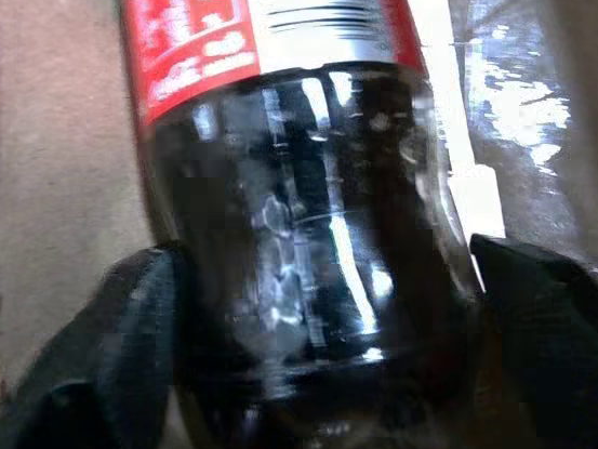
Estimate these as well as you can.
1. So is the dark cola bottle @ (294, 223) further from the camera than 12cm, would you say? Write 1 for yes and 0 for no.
0
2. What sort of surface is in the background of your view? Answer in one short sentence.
It is a plain brown surface, with a shiny, reflective area on the right.
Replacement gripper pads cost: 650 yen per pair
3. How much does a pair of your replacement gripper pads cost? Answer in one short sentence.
A pair of replacement gripper pads costs 650 yen.
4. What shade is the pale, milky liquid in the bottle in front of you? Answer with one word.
Dark
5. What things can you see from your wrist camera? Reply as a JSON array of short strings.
["bottle of dark liquid with a red and white label", "black gripper fingers", "shiny clear plastic or tape-like material", "brown surface"]
